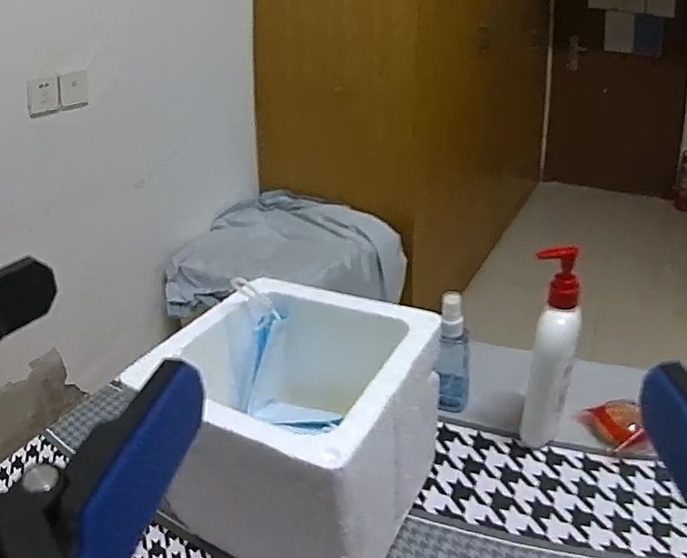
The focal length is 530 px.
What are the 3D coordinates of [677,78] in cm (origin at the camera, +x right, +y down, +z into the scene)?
(230.8, -136.4, 293.9)

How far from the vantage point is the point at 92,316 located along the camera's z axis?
1.31m

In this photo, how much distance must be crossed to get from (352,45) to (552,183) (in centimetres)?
273.7

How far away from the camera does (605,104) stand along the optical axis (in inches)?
129.45

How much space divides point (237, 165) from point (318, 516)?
1.55m

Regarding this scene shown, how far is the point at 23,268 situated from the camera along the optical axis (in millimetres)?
133

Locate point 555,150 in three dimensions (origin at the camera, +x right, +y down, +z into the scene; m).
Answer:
(1.579, -0.944, 3.625)

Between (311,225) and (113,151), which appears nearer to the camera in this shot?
(113,151)

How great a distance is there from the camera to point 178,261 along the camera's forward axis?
1.48m

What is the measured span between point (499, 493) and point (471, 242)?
1923 millimetres

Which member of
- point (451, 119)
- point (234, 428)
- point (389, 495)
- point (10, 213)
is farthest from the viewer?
point (451, 119)

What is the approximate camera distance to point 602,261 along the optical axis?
8.208 feet

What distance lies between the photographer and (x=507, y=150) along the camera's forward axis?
2631mm

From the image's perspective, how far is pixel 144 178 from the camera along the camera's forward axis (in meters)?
1.38

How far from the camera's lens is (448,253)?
2.00 meters

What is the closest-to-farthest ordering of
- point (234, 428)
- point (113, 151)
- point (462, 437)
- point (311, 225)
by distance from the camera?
point (234, 428) → point (462, 437) → point (113, 151) → point (311, 225)

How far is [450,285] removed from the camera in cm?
210.3

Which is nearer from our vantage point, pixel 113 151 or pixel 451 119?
pixel 113 151

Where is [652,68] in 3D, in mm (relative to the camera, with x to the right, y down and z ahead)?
(2139, -1446, 3006)

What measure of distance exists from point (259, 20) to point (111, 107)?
63.6cm

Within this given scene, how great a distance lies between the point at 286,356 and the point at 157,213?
1.13 m

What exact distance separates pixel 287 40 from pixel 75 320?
1058mm

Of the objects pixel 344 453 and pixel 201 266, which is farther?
pixel 201 266
